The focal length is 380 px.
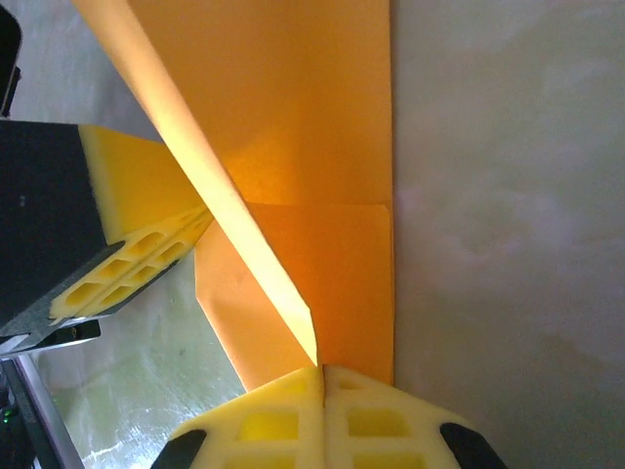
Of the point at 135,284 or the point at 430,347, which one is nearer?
the point at 430,347

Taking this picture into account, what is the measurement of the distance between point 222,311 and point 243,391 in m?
0.028

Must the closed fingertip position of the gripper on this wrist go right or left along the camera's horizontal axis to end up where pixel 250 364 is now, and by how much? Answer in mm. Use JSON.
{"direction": "left", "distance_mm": 21}

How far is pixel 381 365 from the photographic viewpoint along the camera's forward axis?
0.084 metres

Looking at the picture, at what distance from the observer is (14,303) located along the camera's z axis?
94 millimetres

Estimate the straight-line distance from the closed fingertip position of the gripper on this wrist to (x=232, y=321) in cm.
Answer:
3.8

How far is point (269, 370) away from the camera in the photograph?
0.108m

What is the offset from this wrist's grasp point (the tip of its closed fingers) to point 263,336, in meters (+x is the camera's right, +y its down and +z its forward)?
(-0.017, -0.007, 0.016)

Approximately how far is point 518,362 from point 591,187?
33 mm

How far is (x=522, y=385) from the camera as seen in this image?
0.222 ft

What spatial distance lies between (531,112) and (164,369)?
0.527ft

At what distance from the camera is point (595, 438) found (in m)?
0.061

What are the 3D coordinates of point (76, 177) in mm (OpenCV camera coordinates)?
(-63, -15, 100)

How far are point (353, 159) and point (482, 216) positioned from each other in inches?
1.12

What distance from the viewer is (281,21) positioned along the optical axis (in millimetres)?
78

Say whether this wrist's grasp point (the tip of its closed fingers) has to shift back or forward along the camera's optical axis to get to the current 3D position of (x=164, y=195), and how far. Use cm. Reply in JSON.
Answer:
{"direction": "forward", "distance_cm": 1.7}

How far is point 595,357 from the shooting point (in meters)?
0.060

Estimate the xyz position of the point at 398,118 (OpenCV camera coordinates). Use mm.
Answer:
(19, -26, 84)

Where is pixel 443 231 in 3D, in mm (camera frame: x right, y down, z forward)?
(26, -1, 77)

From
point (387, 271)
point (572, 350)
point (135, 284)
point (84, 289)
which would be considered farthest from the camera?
point (135, 284)

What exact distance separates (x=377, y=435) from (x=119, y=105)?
0.193 meters

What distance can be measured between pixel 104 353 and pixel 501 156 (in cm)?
22.2

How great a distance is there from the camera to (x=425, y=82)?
0.261ft

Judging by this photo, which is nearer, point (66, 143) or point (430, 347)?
point (430, 347)

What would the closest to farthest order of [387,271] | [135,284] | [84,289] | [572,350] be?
[572,350] → [387,271] → [84,289] → [135,284]

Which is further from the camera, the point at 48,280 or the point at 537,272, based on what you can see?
the point at 48,280

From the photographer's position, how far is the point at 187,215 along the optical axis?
116 mm
